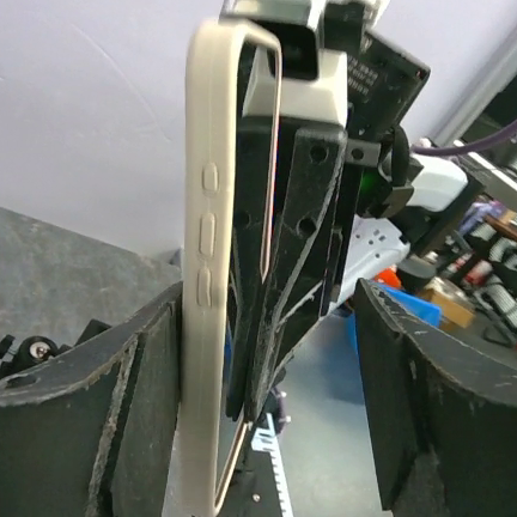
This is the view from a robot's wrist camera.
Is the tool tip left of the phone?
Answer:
no
